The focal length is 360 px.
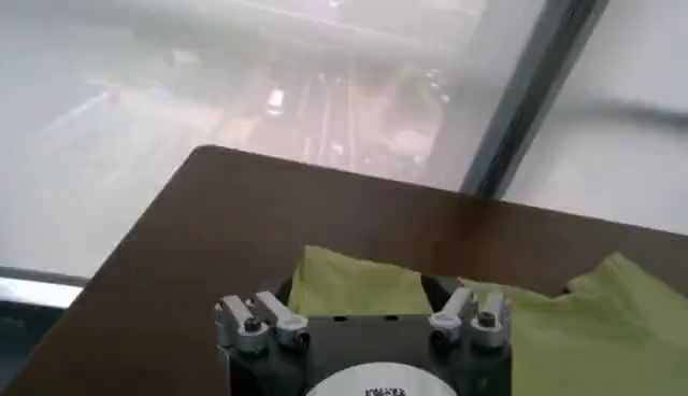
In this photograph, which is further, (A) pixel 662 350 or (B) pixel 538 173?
(B) pixel 538 173

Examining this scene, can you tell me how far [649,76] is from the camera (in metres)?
0.656

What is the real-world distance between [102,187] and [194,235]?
0.552 m

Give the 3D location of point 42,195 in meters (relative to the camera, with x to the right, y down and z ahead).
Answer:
(-0.691, -0.017, 0.805)

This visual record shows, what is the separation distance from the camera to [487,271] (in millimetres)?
435

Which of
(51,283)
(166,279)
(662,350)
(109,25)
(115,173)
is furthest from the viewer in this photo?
(51,283)

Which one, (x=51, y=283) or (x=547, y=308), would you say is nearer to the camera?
(x=547, y=308)

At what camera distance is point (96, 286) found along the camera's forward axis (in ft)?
1.023

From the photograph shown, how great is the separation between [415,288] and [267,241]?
17.2cm

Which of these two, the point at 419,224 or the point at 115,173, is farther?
the point at 115,173

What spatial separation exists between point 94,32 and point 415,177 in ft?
2.111

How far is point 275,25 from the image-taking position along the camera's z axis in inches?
23.35

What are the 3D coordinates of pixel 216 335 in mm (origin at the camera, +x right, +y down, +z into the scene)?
(-108, 112, 298)

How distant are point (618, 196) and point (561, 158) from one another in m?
0.190

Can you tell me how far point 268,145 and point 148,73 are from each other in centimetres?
24.6

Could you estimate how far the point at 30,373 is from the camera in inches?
9.74

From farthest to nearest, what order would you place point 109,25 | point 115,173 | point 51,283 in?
1. point 51,283
2. point 115,173
3. point 109,25

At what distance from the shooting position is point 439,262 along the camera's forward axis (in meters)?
0.433

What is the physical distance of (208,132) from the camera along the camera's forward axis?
2.306ft

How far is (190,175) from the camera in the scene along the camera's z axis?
0.474 meters

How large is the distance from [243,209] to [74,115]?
19.98 inches

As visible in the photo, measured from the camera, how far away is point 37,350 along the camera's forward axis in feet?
0.856

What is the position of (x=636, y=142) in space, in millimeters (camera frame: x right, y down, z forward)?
(608, -125, 732)
